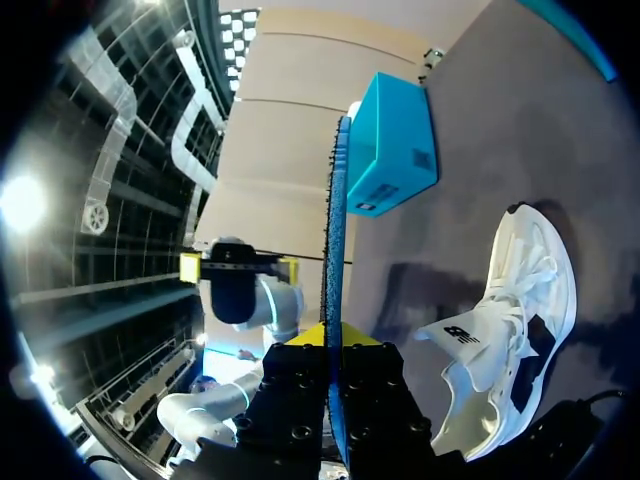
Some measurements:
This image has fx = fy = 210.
Work out how far the surface at [503, 203] is from the camera's viewpoint. [m] -> 0.217
If I'm looking through this camera, how far away is the insole located at [335, 229] (m)? -> 0.091
Is the distance from the camera to the surface at [352, 97] smaller than the distance from the camera to the surface at [484, 156]? -> no
nearer the camera? the surface at [462, 201] or the surface at [216, 303] -> surface at [216, 303]
